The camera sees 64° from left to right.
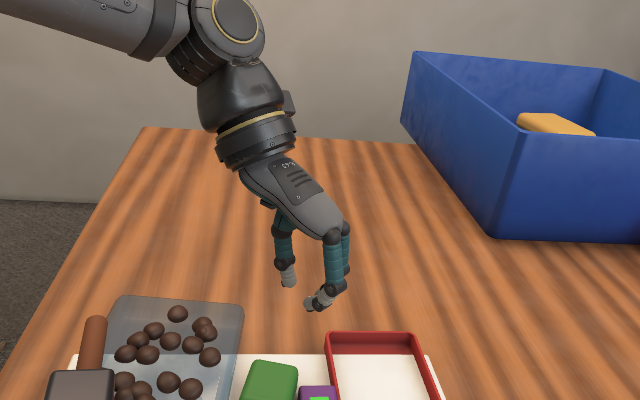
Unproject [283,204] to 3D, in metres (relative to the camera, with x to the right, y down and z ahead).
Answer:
(-0.028, 0.003, 0.387)

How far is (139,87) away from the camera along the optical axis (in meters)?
2.05

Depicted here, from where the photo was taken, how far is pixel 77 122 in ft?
6.85

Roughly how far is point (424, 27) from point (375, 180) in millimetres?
1242

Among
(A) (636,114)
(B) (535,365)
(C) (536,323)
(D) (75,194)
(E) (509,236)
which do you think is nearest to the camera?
(B) (535,365)

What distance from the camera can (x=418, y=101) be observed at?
4.218 ft

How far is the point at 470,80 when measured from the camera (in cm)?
141.2

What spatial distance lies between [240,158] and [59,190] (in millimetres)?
2126

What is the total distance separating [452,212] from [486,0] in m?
1.42

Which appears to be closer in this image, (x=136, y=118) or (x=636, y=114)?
(x=636, y=114)

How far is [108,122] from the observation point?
82.76 inches

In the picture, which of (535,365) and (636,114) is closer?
(535,365)

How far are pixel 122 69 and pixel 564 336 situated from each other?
73.52 inches

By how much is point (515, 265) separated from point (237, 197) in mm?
490

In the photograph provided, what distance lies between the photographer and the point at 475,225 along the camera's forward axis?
933mm

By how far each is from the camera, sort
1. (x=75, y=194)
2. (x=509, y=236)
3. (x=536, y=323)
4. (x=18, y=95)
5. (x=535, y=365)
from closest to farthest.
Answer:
(x=535, y=365) < (x=536, y=323) < (x=509, y=236) < (x=18, y=95) < (x=75, y=194)

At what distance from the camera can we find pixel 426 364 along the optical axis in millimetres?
567

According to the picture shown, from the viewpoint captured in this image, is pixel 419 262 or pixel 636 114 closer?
pixel 419 262

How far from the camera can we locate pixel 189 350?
1.659ft

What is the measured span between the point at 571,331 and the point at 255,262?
1.468 ft

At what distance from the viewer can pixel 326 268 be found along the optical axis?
1.292 feet

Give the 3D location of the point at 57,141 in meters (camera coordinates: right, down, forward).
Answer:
(-1.090, -0.243, 2.114)

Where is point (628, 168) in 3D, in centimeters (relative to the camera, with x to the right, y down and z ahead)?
(51.6, -5.3, 85.3)
